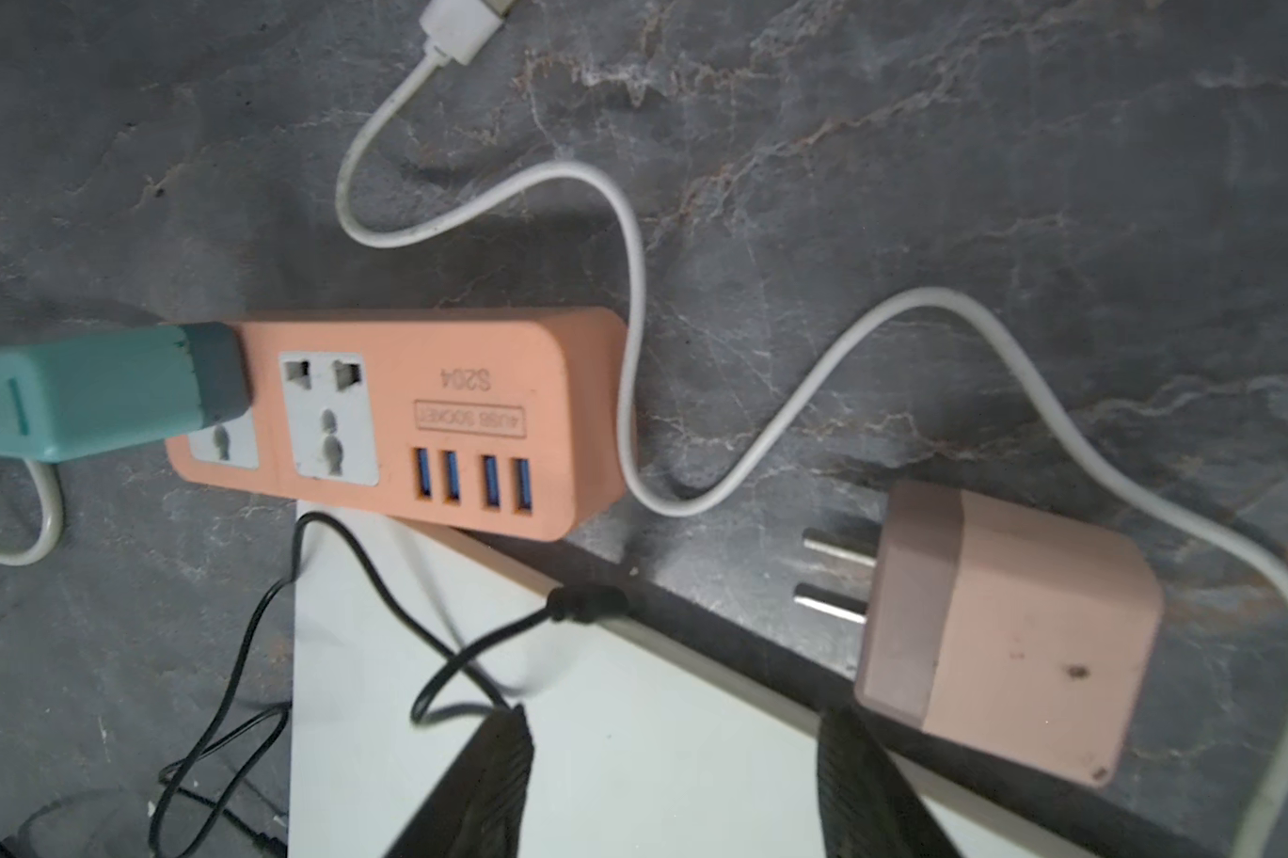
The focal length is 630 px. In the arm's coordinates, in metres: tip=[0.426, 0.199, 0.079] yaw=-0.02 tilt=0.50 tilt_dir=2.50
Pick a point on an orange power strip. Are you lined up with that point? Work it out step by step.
Orange power strip: at (419, 415)
Going straight down, the gripper lands at: (792, 550)
Gap right in the image ~ -0.089 m
Gap up in the image ~ 0.029 m
Image right, in the arm's axes = (cos(yaw), sin(yaw)) = (cos(-0.02), sin(-0.02)) = (1.000, -0.020)
Image up, in the arm's axes = (-sin(yaw), cos(yaw)) = (0.020, 1.000)
Move = gap right * image right + gap up * image up = -0.089 * (1.000, -0.020) + 0.029 * (0.020, 1.000) = (-0.088, 0.031) m
Target = tip + move = (0.426, 0.199) + (-0.088, 0.031) = (0.338, 0.230) m
Length of the move = sqrt((-0.088)**2 + 0.031**2) = 0.093 m
Lined up (within 0.02 m)? 0.093 >= 0.02, so no
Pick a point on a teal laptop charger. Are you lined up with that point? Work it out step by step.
Teal laptop charger: at (67, 399)
Going straight down, the gripper lands at: (792, 550)
Gap right in the image ~ -0.153 m
Gap up in the image ~ 0.036 m
Image right, in the arm's axes = (cos(yaw), sin(yaw)) = (cos(-0.02), sin(-0.02)) = (1.000, -0.020)
Image up, in the arm's axes = (-sin(yaw), cos(yaw)) = (0.020, 1.000)
Move = gap right * image right + gap up * image up = -0.153 * (1.000, -0.020) + 0.036 * (0.020, 1.000) = (-0.152, 0.039) m
Target = tip + move = (0.426, 0.199) + (-0.152, 0.039) = (0.274, 0.238) m
Length of the move = sqrt((-0.152)**2 + 0.039**2) = 0.157 m
Lined up (within 0.02 m)? 0.157 >= 0.02, so no
